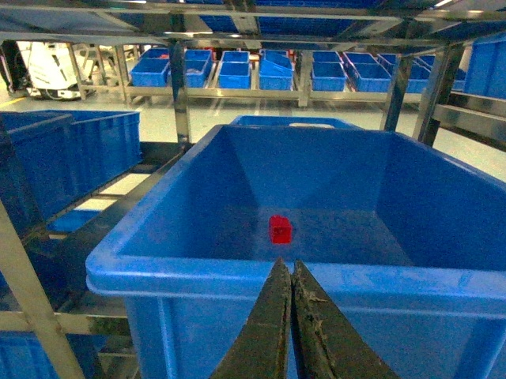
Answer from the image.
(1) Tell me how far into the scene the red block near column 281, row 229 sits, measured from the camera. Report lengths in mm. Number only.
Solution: 532
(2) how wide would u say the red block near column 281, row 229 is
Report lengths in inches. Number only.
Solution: 1.7
